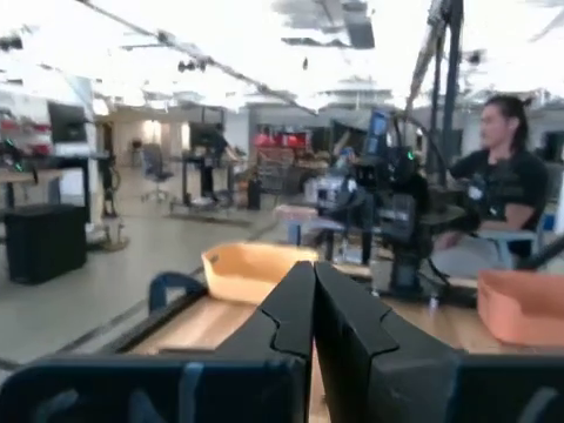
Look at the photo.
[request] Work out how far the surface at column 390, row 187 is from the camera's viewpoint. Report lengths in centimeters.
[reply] It's 65.0 centimeters away.
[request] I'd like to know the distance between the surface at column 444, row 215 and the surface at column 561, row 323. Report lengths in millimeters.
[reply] Best guess: 219 millimeters.
